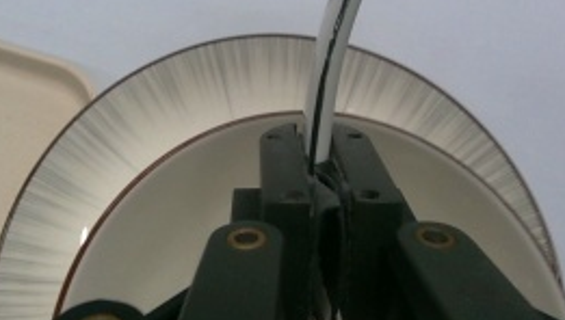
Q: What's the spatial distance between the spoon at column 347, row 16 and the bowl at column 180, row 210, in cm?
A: 7
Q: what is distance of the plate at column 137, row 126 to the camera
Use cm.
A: 19
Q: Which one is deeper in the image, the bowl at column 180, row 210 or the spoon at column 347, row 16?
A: bowl
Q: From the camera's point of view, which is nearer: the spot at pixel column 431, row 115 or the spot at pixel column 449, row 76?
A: spot at pixel column 431, row 115
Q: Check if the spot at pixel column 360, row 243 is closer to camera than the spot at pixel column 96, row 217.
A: yes
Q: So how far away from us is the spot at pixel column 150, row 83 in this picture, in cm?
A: 18
